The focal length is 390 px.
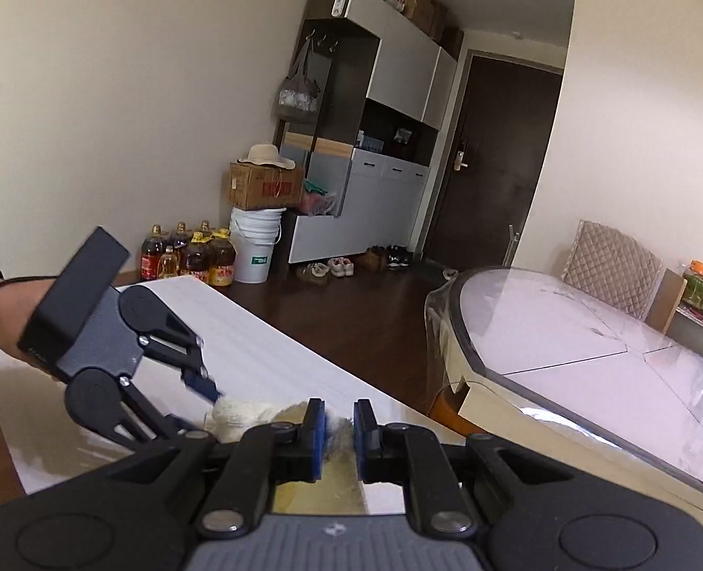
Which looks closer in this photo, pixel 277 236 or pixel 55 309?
pixel 55 309

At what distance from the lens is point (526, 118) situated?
290.2 centimetres

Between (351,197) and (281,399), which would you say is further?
(351,197)

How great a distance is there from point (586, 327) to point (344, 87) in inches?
91.94

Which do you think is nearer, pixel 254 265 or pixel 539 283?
pixel 539 283

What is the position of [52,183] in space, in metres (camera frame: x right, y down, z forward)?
(-1.340, -0.503, 1.321)

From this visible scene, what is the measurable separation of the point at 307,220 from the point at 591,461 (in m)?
2.216

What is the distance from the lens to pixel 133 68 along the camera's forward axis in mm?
1412

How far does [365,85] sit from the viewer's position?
2.341 metres

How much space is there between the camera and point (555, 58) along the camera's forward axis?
8.527ft

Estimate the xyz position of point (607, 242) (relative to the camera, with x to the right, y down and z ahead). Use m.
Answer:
(1.083, -0.207, 1.371)

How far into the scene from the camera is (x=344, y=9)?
74.49 inches

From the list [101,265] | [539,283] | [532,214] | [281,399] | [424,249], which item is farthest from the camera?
[424,249]

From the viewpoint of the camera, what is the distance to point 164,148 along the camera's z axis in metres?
1.755

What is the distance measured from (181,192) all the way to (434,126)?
2.261m

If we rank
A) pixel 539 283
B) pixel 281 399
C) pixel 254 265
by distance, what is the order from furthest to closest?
pixel 254 265
pixel 539 283
pixel 281 399

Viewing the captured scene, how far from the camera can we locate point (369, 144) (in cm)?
294.3

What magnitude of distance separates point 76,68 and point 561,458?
2012 mm

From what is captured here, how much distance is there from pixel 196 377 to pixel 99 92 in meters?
1.741

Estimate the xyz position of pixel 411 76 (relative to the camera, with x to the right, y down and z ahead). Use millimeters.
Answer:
(469, -1604, 2626)

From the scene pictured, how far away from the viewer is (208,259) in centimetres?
191.7

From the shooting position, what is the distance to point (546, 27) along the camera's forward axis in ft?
7.573

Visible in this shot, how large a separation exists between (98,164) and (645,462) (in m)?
2.069
